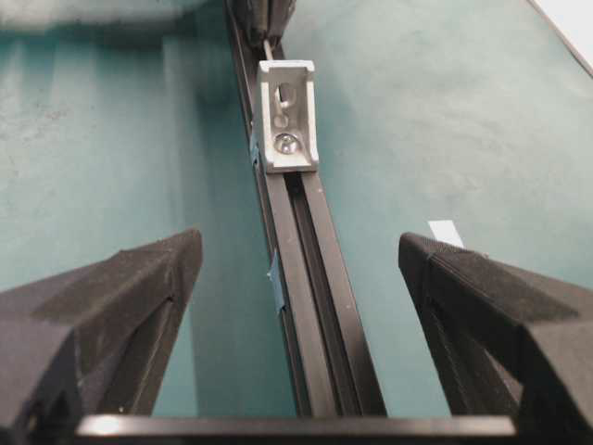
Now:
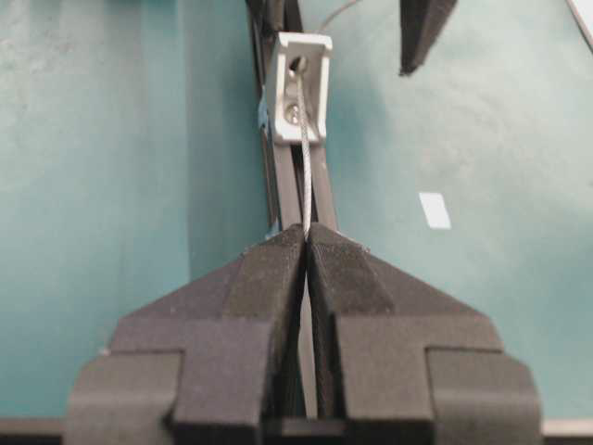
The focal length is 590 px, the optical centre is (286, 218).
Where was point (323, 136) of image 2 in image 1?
[316, 160]
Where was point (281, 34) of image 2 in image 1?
[262, 62]
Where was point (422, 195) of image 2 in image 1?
[431, 222]
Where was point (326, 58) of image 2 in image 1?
[310, 82]
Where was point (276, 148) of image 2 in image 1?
[268, 178]
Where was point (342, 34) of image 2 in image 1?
[332, 79]
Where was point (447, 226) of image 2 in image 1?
hidden
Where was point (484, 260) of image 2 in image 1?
hidden
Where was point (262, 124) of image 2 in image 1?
[254, 161]
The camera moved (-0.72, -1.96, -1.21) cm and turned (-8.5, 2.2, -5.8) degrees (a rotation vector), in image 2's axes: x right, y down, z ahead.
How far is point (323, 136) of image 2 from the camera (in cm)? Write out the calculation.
In image 1: (316, 160)
Lens distortion: small
Corrected for the turn = (316, 160) rotated by (8.5, -2.2, 5.8) degrees = (304, 72)
Shift in y = 72 - 136 = -64 px
Pixels from centre = 72 - 218 = -146 px
Depth = (focal length · move down - pixels from centre · move ahead) / shift = (590 · (-1.96) - (-146) · (-1.21)) / (-64) = (-1156.4 - 176.66) / (-64) = -1333.06 / (-64) = 20.8 cm
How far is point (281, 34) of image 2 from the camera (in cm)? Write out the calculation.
In image 1: (262, 62)
Lens distortion: small
Corrected for the turn = (262, 62) rotated by (8.5, -2.2, 5.8) degrees = (259, -39)
Shift in y = -39 - 34 = -73 px
Pixels from centre = -39 - 218 = -257 px
Depth = (focal length · move down - pixels from centre · move ahead) / shift = (590 · (-1.96) - (-257) · (-1.21)) / (-73) = (-1156.4 - 310.97) / (-73) = -1467.37 / (-73) = 20.1 cm
